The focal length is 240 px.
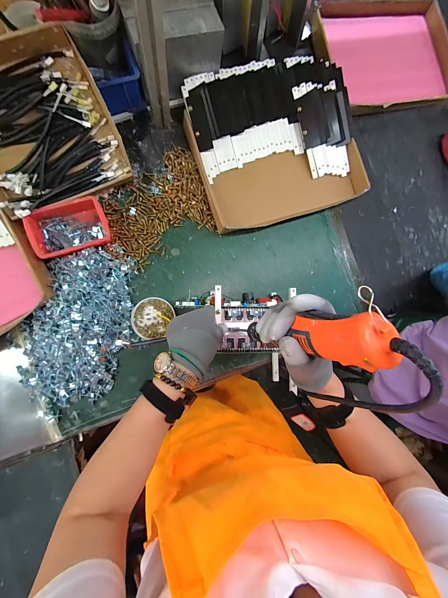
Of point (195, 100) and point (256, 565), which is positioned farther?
point (195, 100)

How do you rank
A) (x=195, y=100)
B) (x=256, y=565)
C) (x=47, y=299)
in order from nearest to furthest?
(x=256, y=565)
(x=47, y=299)
(x=195, y=100)

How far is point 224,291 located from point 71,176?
42.6 centimetres

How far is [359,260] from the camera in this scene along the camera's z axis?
656 mm

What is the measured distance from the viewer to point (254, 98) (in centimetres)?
59.0

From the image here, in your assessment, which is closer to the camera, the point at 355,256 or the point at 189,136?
the point at 189,136

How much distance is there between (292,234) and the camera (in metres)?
0.64

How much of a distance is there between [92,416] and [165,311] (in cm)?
29.2

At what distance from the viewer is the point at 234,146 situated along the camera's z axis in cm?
60.7

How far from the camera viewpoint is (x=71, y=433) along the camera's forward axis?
549mm

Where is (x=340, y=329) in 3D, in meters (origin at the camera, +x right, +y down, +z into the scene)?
(0.103, 0.027, 0.212)

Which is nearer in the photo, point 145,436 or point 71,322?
point 145,436

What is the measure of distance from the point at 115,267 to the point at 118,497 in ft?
1.43

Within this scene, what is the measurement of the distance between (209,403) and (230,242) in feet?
1.36

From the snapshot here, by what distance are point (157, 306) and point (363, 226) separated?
0.60m

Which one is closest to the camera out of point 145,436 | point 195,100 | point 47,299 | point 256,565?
point 256,565

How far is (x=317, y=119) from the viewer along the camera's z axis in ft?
2.01

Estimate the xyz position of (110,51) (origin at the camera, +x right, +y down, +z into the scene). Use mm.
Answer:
(-251, -543, 529)

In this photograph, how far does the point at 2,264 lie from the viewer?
21.10 inches

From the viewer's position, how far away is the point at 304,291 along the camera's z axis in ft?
2.09

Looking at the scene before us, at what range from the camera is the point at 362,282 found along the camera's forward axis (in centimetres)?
64.5

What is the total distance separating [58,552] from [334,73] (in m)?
1.02

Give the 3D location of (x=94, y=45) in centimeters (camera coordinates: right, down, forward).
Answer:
(-27.5, -53.7, 51.0)
